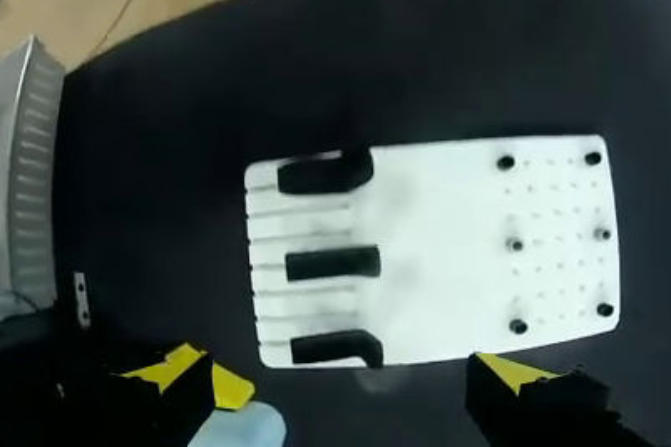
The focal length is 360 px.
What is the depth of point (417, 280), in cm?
24.9
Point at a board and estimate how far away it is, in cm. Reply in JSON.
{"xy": [459, 238], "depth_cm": 24.5}
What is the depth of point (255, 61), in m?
0.27
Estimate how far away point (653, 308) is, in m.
0.23
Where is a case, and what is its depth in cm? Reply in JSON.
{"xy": [233, 444], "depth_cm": 11.2}
